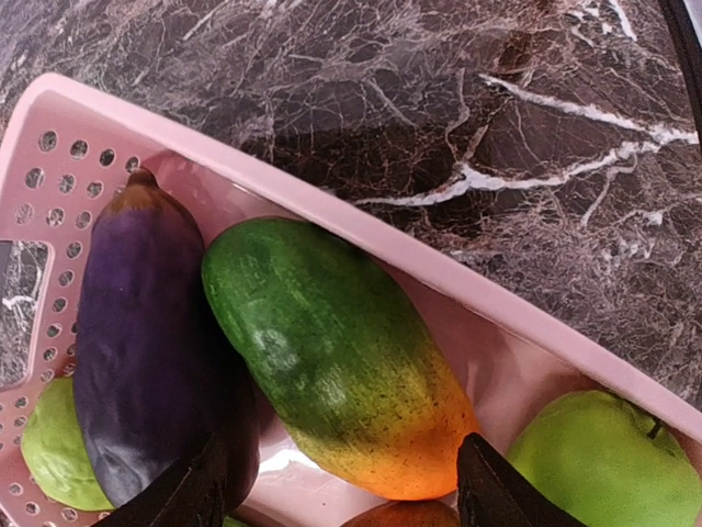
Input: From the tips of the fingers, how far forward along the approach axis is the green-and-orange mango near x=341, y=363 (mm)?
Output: 16 mm.
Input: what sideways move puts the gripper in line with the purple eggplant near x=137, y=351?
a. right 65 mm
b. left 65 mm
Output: b.
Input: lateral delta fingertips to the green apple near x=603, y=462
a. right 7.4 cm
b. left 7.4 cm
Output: a.
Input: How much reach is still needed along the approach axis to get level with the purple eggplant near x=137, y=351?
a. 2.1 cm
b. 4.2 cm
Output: a.
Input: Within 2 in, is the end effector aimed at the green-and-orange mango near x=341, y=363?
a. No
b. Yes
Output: b.
